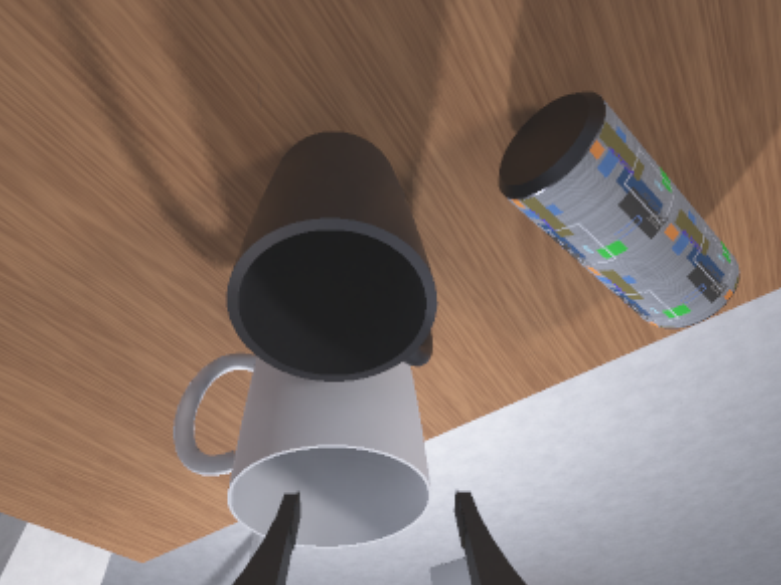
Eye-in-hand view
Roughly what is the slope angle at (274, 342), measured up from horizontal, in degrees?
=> 88
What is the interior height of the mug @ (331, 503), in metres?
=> 0.116
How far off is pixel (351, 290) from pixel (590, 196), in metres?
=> 0.115
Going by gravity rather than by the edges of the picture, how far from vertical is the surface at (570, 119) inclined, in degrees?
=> 0
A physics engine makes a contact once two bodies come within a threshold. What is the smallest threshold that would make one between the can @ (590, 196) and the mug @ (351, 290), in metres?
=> 0.043
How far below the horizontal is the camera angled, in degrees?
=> 52
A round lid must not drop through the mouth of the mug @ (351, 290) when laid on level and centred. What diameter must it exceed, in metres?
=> 0.069
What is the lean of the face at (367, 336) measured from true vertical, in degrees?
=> 3
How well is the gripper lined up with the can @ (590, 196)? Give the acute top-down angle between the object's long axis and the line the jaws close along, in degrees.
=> 40
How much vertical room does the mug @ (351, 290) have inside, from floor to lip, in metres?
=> 0.093
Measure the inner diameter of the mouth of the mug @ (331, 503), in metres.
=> 0.092
